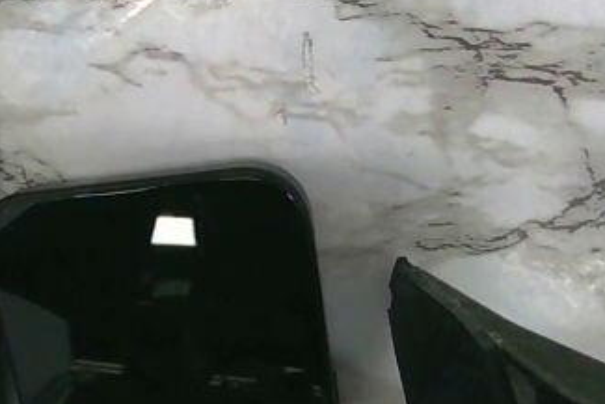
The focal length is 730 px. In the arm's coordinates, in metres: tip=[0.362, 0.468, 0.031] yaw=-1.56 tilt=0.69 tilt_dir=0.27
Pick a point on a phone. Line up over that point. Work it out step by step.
Phone: at (161, 308)
Going straight down, the gripper lands at: (181, 287)
Offset right in the picture ≈ -0.005 m
Offset up in the picture ≈ -0.005 m
Picture right, in the arm's axes = (cos(yaw), sin(yaw)) = (cos(-1.56), sin(-1.56)) = (0.011, -1.000)
Picture up, in the arm's axes = (-sin(yaw), cos(yaw)) = (1.000, 0.011)
Move = offset right × picture right + offset up × picture up = -0.005 × (0.011, -1.000) + (-0.005) × (1.000, 0.011) = (-0.005, 0.005) m
Target = tip + move = (0.362, 0.468) + (-0.005, 0.005) = (0.357, 0.473) m
Distance to move = √((-0.005)² + 0.005²) = 0.007 m
Lined up before the move (within 0.02 m)? 0.007 < 0.02, so yes
